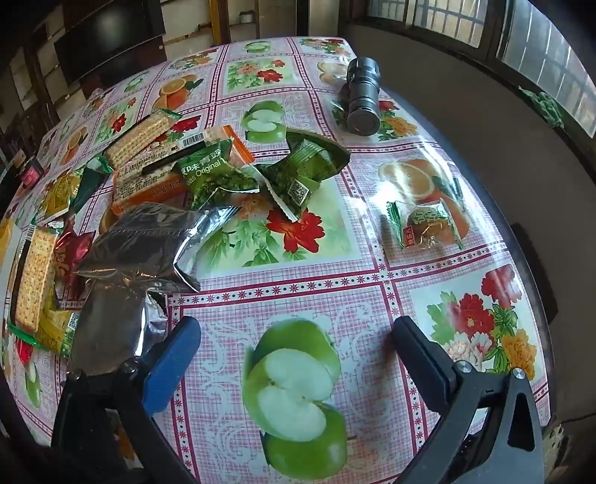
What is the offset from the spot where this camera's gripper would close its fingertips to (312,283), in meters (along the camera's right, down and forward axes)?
(0.007, -0.022, -0.021)

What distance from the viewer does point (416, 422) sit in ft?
0.243

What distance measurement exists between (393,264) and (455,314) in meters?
0.047

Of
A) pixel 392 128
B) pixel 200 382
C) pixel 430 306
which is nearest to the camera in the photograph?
pixel 200 382

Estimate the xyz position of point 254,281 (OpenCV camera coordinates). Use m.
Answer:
(-0.019, 0.014, 0.107)

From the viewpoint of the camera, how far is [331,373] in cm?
8.8

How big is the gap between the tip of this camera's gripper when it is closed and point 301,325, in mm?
32

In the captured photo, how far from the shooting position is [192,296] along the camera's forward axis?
10.2 centimetres

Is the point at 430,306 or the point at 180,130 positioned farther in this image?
the point at 180,130

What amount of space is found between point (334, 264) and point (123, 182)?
14.8 centimetres

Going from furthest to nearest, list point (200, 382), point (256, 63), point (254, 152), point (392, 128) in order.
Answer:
point (256, 63) → point (392, 128) → point (254, 152) → point (200, 382)

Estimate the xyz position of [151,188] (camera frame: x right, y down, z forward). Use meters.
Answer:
(-0.092, -0.040, 0.121)

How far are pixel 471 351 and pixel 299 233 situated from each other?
118 millimetres

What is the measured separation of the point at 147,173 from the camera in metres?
0.123

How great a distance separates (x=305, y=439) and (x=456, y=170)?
0.698 feet

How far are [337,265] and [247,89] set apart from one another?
0.207 m

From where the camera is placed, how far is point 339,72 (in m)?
0.219

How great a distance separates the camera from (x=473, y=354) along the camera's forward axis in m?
0.089

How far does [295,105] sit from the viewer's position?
18.7 cm

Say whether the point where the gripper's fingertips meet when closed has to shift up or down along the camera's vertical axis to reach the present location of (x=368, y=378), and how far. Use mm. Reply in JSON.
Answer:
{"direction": "down", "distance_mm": 19}

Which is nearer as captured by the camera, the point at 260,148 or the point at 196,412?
the point at 196,412

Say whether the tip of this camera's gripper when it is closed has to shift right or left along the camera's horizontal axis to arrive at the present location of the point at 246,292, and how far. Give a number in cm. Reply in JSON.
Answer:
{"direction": "left", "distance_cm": 2.4}

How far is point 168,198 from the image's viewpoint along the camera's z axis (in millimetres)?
131

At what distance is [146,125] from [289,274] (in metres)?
0.208

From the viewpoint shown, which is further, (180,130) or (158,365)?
(180,130)

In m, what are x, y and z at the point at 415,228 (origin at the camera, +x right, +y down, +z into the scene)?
(0.069, -0.014, 0.119)

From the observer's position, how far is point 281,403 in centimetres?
8.0
